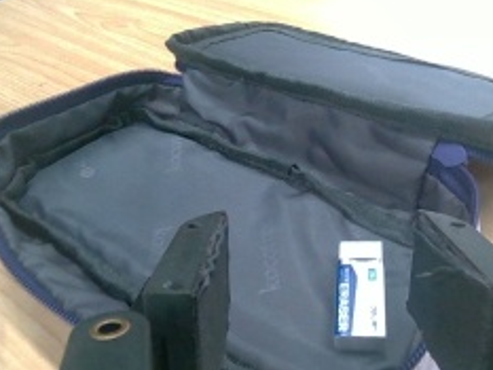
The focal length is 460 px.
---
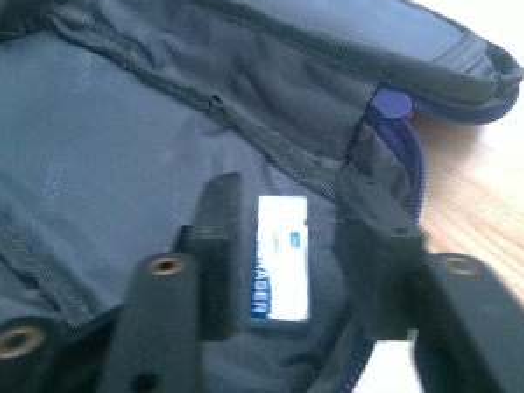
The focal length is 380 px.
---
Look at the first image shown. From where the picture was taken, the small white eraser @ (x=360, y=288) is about 17.0 centimetres away.
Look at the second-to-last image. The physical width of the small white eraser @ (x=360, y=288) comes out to 1.7 centimetres.
